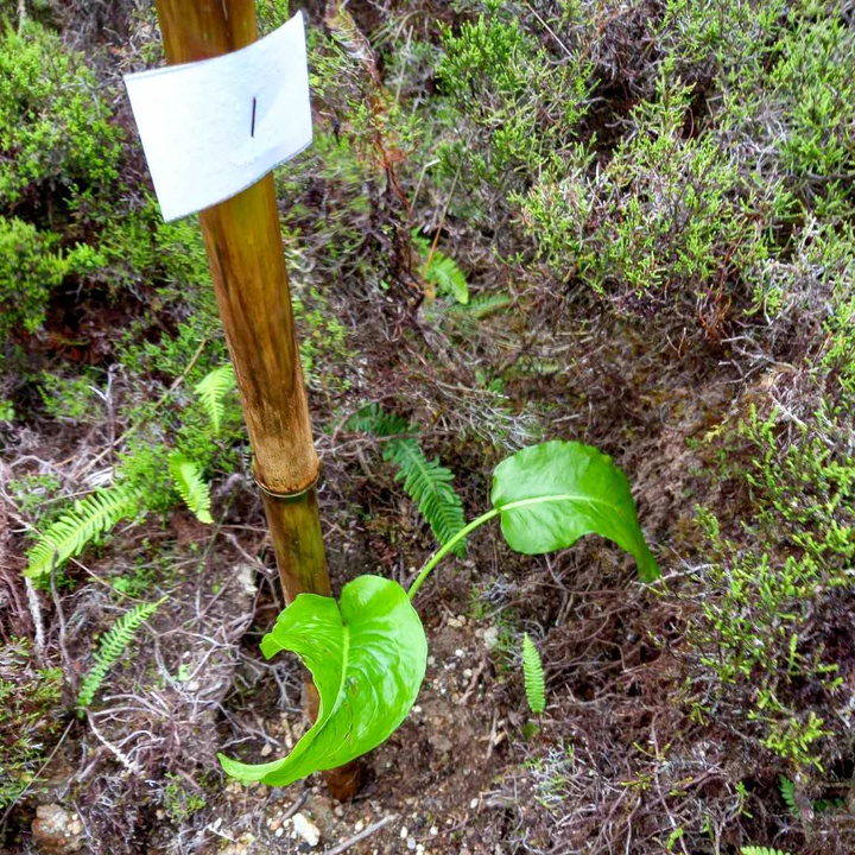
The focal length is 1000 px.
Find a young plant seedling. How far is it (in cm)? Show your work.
Location: (391, 629)
Opposite edges: (227, 772), (612, 462)
Apparent size = sqrt((612 - 227)^2 + (772 - 462)^2) = 494 px
True size: about 32.8 cm
Depth = focal length * true size / apparent size = 1000 * 32.8 / 494 = 66.4 cm
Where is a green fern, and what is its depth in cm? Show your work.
Location: (417, 473)
Opposite edges: (368, 406), (464, 551)
Apparent size = sqrt((464 - 368)^2 + (551 - 406)^2) = 174 px
True size: about 15.1 cm
Depth = focal length * true size / apparent size = 1000 * 15.1 / 174 = 86.8 cm
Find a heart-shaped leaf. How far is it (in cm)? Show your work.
Location: (348, 673)
Opposite edges: (284, 785), (393, 583)
Apparent size = sqrt((393 - 284)^2 + (785 - 583)^2) = 230 px
True size: about 14.5 cm
Depth = focal length * true size / apparent size = 1000 * 14.5 / 230 = 63.0 cm
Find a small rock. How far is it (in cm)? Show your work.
Location: (57, 830)
Opposite edges: (36, 814), (81, 848)
Apparent size = sqrt((81 - 36)^2 + (848 - 814)^2) = 56 px
True size: about 4.4 cm
Depth = focal length * true size / apparent size = 1000 * 4.4 / 56 = 78.6 cm
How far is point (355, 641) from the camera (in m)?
0.658
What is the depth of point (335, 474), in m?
0.892
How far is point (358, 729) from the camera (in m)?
0.602
